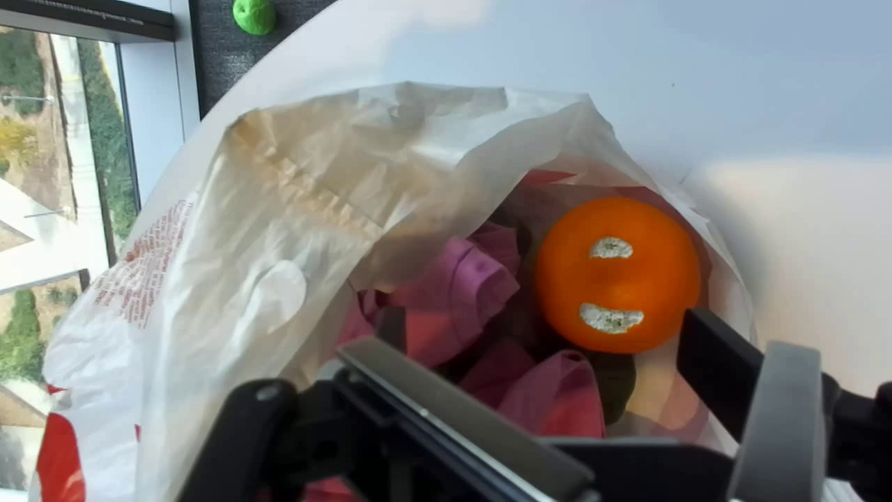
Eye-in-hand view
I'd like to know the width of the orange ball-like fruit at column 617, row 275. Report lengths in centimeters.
7.3
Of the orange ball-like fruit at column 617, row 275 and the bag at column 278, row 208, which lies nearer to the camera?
bag
